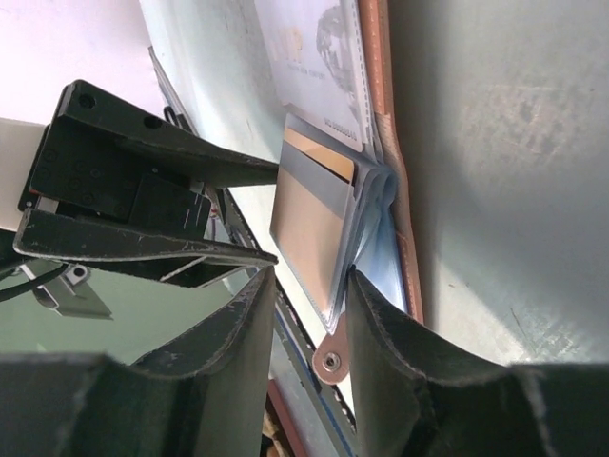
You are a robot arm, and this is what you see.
Q: Find the real distance, not the image one, between pixel (294, 213) and pixel (500, 107).
Options: 19.4 centimeters | 10.6 centimeters
A: 10.6 centimeters
Q: What depth would a depth sensor at the camera report for pixel (175, 216)?
Options: 12.5 centimeters | 25.2 centimeters | 102.7 centimeters | 50.8 centimeters
A: 25.2 centimeters
Q: Nearer to camera: pixel (90, 172), or pixel (500, 107)?
Options: pixel (500, 107) | pixel (90, 172)
A: pixel (500, 107)
Q: For pixel (98, 62) and pixel (114, 130), how much farther from the camera is the first?
Options: 52.9 centimeters | 35.5 centimeters
A: 52.9 centimeters
